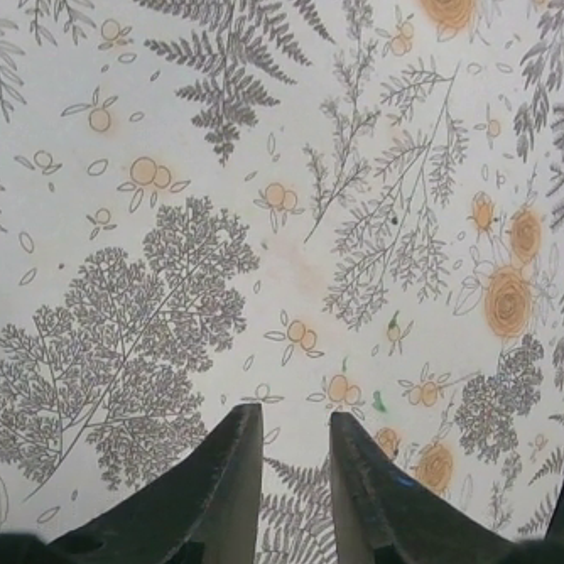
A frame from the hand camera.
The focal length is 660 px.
Is the fabric at (112, 189) beyond where the jaws end up after a 9.7 cm advance along their pointing direction? Return a boolean. true
Relative to the hand, does the fabric at (112, 189) fall on the left or right? left
